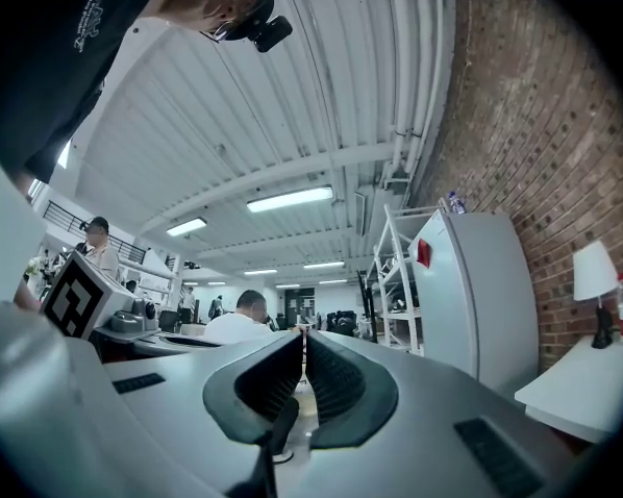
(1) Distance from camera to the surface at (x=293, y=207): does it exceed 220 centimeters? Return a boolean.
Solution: True
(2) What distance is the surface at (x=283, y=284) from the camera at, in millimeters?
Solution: Around 4550 millimeters
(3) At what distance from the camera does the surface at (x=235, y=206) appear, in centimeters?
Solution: Around 264.4 centimeters
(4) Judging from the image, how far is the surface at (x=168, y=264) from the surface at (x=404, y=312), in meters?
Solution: Around 5.974 meters
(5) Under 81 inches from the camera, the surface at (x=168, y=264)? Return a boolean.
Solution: False
